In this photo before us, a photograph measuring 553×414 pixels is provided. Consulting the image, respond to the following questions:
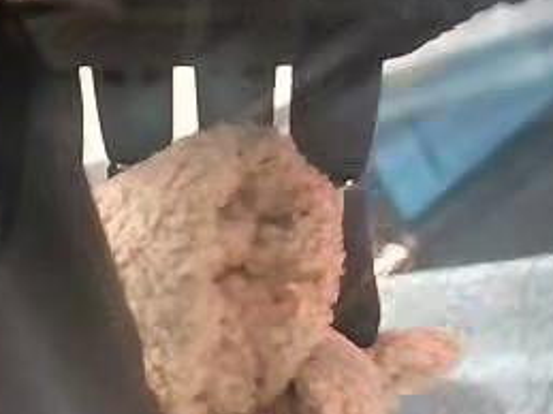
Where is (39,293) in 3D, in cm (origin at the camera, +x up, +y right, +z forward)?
(-0.8, -2.3, 6.0)

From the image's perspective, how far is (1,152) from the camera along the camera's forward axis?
54 mm

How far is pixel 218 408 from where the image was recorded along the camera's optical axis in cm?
8.8

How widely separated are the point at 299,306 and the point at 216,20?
46 millimetres

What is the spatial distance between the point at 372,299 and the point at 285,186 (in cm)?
4.3

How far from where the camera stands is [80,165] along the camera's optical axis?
0.07 metres

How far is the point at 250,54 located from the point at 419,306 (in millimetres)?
166

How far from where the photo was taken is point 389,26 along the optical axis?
0.243ft

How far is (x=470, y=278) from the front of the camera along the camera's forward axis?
0.23 metres

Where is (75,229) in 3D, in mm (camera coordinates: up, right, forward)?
(-2, -21, 64)

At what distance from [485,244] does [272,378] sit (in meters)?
0.15

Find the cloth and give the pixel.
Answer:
[259, 333]

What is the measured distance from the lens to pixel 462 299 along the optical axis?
216 millimetres

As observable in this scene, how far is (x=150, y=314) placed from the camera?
85mm

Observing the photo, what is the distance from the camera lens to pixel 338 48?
79 millimetres
